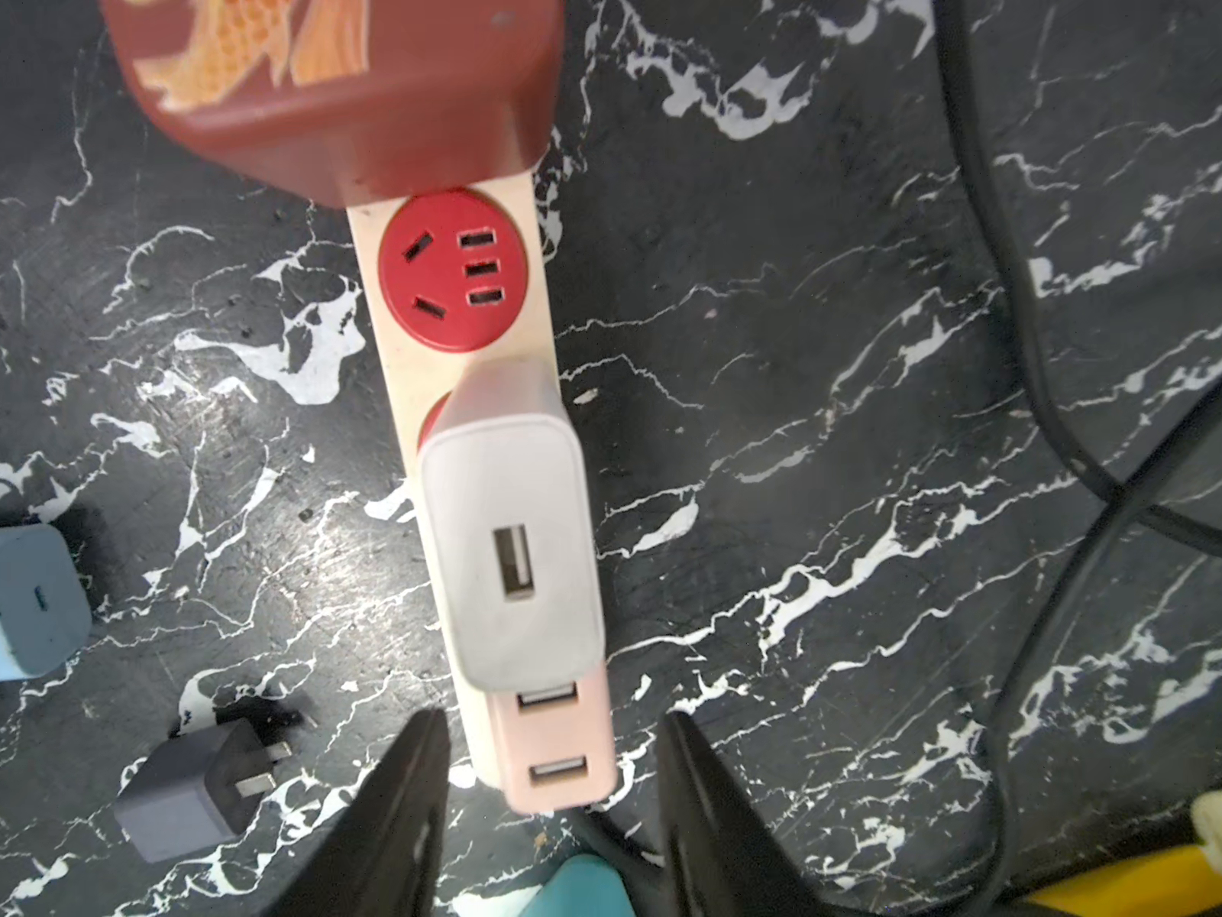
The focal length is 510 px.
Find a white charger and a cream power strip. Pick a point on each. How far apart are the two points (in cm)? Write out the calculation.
White charger: at (509, 546), depth ≈ 8.4 cm
Cream power strip: at (395, 369), depth ≈ 13.2 cm
Offset in the image plane ≈ 4.8 cm
Depth offset = 13.2 - 8.4 = 4.8 cm
Total distance = √(offset in the image plane² + depth offset²) = √(4.8² + 4.8²) = 6.8 cm
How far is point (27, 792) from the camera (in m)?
0.20
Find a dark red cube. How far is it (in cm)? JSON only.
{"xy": [347, 97], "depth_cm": 6.5}
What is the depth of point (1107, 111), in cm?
15.2
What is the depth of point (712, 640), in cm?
19.5
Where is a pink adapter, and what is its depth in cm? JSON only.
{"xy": [552, 745], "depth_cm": 10.8}
